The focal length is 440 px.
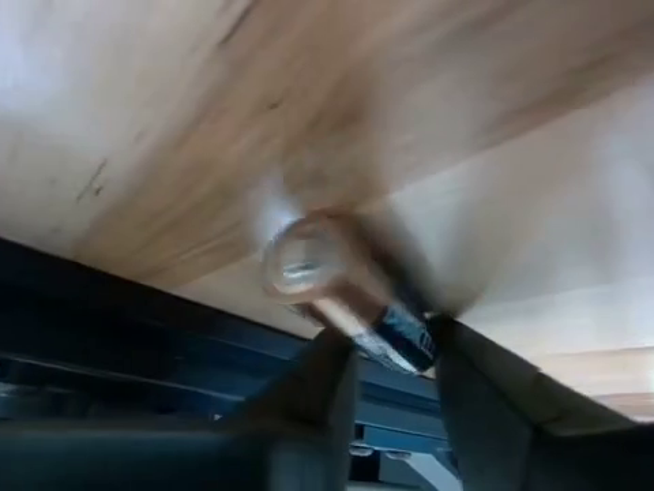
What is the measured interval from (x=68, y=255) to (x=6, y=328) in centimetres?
1.8

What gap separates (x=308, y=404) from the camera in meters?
0.060

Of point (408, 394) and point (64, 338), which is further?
point (408, 394)

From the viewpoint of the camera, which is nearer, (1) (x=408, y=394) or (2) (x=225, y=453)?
(2) (x=225, y=453)

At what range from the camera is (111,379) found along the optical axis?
0.100 meters

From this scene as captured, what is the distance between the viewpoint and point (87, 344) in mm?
98

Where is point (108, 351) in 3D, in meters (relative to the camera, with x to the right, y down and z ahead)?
(-0.048, 0.024, 0.100)

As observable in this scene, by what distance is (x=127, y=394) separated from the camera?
0.339ft

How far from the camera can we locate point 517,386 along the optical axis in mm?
63

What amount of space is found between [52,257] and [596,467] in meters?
0.102

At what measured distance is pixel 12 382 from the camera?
95 millimetres

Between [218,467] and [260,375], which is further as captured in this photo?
[260,375]

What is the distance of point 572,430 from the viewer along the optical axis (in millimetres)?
48

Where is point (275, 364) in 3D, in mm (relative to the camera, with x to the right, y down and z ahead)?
(-15, 34, 128)

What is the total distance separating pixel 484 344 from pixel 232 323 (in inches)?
2.66

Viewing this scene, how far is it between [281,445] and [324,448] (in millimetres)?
24

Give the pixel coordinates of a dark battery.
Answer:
(342, 289)

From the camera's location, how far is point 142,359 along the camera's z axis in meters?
0.105
